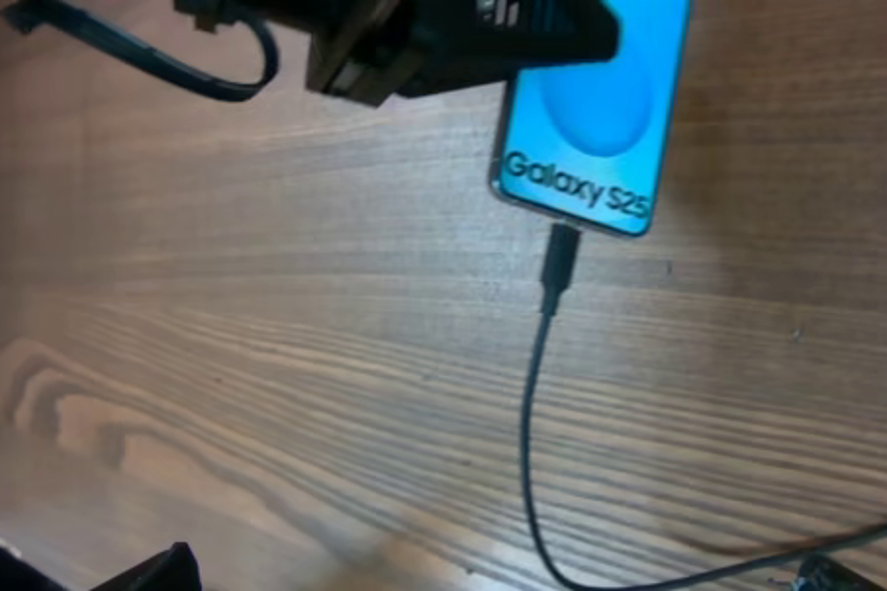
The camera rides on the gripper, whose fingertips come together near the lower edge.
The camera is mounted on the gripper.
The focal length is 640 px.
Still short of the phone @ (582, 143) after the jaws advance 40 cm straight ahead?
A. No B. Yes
A. No
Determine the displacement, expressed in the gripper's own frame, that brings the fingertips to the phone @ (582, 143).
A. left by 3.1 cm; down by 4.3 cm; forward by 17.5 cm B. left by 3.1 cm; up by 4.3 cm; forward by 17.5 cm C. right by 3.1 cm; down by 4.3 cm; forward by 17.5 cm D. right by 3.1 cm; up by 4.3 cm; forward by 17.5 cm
D. right by 3.1 cm; up by 4.3 cm; forward by 17.5 cm
